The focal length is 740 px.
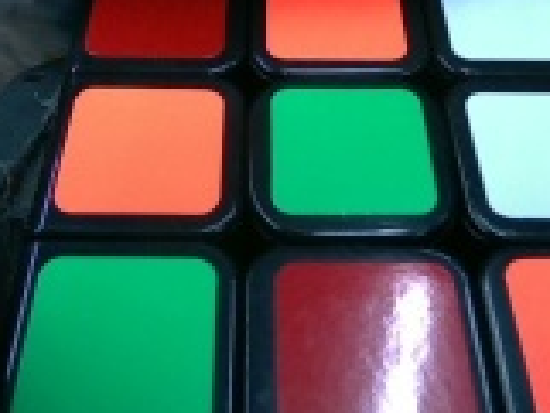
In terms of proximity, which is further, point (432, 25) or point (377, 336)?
point (432, 25)

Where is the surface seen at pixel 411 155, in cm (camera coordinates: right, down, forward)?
(1.4, -0.5, 7.7)

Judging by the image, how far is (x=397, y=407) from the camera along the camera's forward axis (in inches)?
2.46

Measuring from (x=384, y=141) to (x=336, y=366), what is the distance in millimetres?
25

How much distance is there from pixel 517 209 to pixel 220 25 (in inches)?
1.57

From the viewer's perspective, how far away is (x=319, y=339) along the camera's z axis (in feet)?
0.22

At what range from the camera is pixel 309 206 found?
0.241 ft

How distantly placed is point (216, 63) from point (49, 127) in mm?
21

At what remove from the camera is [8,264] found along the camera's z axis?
0.07 meters

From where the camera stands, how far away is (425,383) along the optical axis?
64mm

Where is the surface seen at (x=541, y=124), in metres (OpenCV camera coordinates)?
(0.029, -0.009, 0.079)

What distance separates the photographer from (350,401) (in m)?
0.06

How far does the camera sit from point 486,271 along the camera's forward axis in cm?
7.0

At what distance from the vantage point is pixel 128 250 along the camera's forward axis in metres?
0.07

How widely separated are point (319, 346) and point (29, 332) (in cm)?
2.5

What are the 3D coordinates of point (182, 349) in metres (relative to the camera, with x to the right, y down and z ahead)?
(-0.008, 0.012, 0.065)

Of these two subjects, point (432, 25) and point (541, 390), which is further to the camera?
point (432, 25)

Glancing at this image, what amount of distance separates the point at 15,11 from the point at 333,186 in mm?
51

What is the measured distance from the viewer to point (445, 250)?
7.4 cm

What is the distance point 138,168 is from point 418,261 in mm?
29
